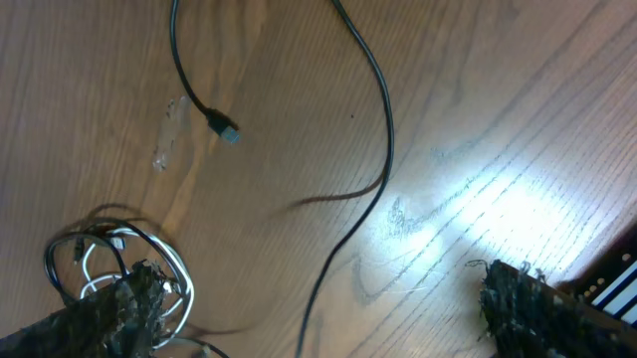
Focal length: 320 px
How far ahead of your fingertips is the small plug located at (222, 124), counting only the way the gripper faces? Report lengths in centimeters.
Still 22.4 cm.
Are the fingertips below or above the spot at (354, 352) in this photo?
In the photo, the fingertips are above the spot at (354, 352).
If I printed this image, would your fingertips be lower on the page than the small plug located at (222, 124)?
Yes.
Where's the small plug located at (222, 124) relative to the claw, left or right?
Left, I think.
